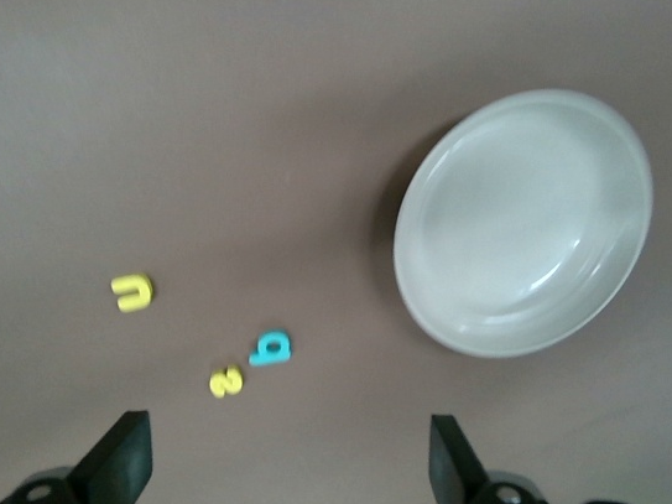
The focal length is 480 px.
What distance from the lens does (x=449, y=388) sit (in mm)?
413

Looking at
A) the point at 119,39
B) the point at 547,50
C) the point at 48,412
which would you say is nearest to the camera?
the point at 119,39

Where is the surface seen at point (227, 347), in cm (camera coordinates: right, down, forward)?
(-8.4, 7.3, 36.6)

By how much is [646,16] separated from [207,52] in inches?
11.83

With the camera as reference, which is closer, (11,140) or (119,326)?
(11,140)

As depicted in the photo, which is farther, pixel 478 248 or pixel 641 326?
pixel 641 326

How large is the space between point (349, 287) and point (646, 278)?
25.7 cm

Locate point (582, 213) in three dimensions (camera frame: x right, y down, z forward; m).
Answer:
(0.191, -0.030, 0.373)

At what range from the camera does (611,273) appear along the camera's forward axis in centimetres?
38.2

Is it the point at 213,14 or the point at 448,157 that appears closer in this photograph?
the point at 213,14

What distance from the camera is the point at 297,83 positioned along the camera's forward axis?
31.0cm

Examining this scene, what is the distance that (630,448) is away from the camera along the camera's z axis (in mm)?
473

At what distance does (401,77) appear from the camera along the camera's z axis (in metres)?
0.320

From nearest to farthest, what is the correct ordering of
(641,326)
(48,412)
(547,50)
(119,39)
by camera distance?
1. (119,39)
2. (547,50)
3. (48,412)
4. (641,326)

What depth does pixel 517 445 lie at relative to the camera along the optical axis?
0.448 meters

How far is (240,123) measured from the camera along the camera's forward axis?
0.313 m

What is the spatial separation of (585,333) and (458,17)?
11.12 inches

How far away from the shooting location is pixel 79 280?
0.330m

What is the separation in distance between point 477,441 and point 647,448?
0.186 m

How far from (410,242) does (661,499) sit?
422 mm

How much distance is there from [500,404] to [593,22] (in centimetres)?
31.1

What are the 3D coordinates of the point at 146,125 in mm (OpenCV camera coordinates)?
(-122, -81, 303)

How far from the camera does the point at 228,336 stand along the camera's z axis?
0.363m
